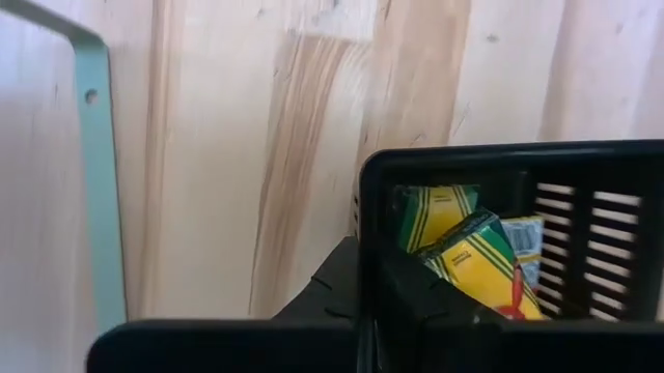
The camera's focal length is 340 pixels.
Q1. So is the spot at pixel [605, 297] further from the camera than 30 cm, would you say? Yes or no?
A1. no

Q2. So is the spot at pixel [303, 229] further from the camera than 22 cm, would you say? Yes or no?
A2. no

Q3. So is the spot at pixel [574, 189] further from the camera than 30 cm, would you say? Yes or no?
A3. no

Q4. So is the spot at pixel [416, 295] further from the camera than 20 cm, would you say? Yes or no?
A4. no

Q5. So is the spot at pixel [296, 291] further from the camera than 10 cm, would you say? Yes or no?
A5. yes

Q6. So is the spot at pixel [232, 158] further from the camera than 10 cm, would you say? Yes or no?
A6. yes

